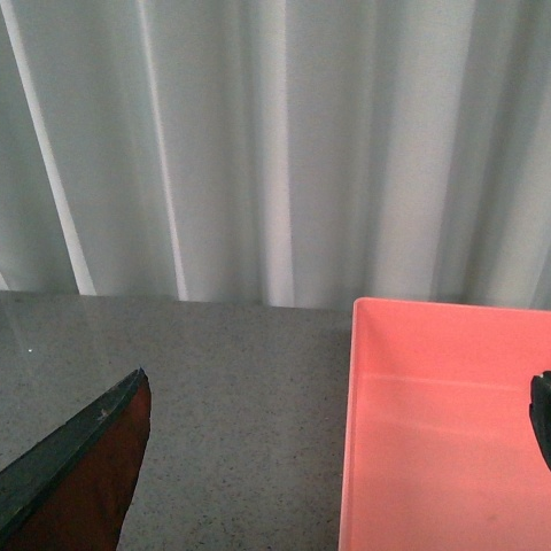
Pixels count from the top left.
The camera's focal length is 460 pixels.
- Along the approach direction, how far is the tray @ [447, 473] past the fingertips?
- about 0.20 m
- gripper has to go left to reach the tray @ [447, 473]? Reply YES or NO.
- NO
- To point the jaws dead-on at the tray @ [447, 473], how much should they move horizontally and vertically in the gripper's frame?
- 0.13 m to the right, 0.29 m down
